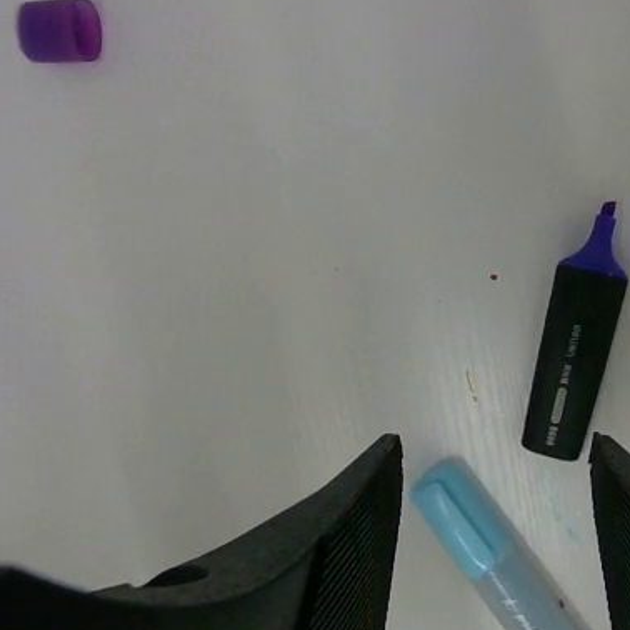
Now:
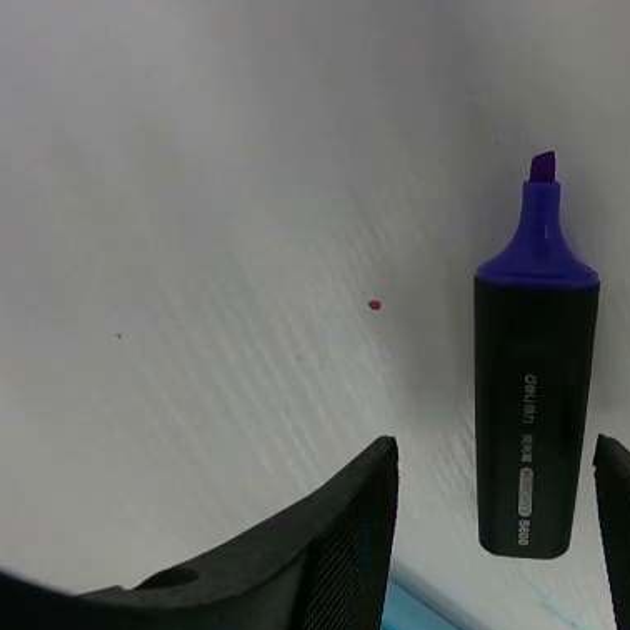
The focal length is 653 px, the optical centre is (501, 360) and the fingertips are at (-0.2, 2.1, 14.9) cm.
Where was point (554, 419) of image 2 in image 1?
[587, 357]
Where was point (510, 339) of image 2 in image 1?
[571, 301]
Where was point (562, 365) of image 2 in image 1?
[598, 325]
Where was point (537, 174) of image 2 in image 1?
[605, 211]
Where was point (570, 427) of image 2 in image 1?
[595, 366]
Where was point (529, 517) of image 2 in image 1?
[557, 424]
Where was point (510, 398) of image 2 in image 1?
[561, 343]
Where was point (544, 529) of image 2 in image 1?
[565, 435]
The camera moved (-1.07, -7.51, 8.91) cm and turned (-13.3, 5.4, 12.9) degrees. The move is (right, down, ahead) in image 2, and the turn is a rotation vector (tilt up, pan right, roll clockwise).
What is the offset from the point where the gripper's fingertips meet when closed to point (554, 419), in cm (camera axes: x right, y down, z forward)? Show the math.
Same point in image 1: (587, 357)
Lens distortion: small
Corrected for the turn = (587, 357) rotated by (13.3, -5.4, -12.9) degrees = (507, 191)
Parallax in y = 191 - 419 = -228 px
Pixels from centre = 191 - 360 = -169 px
Depth = (focal length · move down - pixels from centre · move ahead) / parallax = (653 · (-7.51) - (-169) · 8.91) / (-228) = (-4904.03 - (-1505.79)) / (-228) = -3398.24 / (-228) = 14.9 cm
Right of the camera = (x - centre x) · depth / focal length = (554 - 501) · 14.9 / 653 = 1.2 cm
Down from the camera = (y - centre y) · depth / focal length = (419 - 360) · 14.9 / 653 = 1.3 cm
Offset = (right, down, depth) - fingertips = (1.2, 1.3, 14.9) - (-0.2, 2.1, 14.9) = (1.4, -0.8, 0.0) cm
If I closed now, would that point be between the fingertips? maybe
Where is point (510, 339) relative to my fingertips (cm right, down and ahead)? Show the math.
Same point in image 1: (571, 301)
Lens distortion: small
Corrected for the turn = (571, 301) rotated by (13.3, -5.4, -12.9) degrees = (478, 136)
Parallax in y = 136 - 339 = -203 px
Pixels from centre = 136 - 360 = -224 px
Depth = (focal length · move down - pixels from centre · move ahead) / parallax = (653 · (-7.51) - (-224) · 8.91) / (-203) = (-4904.03 - (-1995.84)) / (-203) = -2908.19 / (-203) = 14.3 cm
Right of the camera = (x - centre x) · depth / focal length = (510 - 501) · 14.3 / 653 = 0.2 cm
Down from the camera = (y - centre y) · depth / focal length = (339 - 360) · 14.3 / 653 = -0.5 cm
Offset = (right, down, depth) - fingertips = (0.2, -0.5, 14.3) - (-0.2, 2.1, 14.9) = (0.4, -2.6, -0.6) cm
If I closed now, would that point be between the fingertips? no
